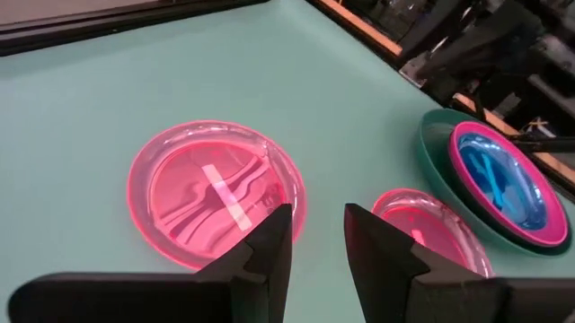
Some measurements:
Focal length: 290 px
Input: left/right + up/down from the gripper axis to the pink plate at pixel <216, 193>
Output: 7.7 centimeters to the left / 5.8 centimeters down.
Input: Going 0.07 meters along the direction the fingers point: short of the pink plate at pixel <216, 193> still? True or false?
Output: True.
